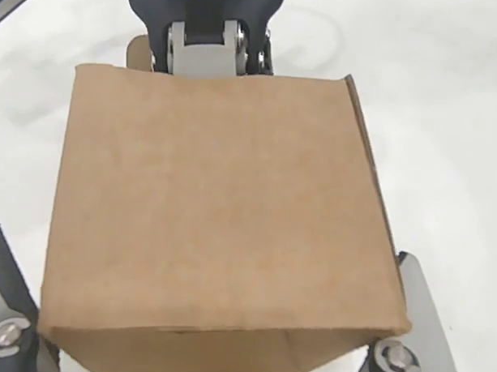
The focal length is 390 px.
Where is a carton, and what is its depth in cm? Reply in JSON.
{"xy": [208, 214], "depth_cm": 9.0}
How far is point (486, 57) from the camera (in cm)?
25.1
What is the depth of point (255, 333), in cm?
8.2
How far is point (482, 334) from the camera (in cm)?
16.5
